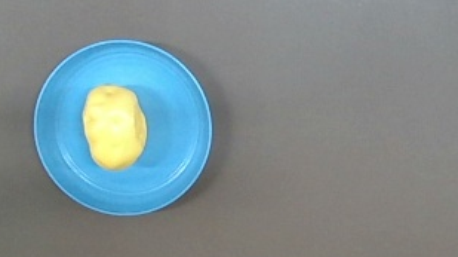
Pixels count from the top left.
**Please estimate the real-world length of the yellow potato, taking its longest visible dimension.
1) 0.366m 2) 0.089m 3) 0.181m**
2

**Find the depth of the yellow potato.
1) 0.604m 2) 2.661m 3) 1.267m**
1

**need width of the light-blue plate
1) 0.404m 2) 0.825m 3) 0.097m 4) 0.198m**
4

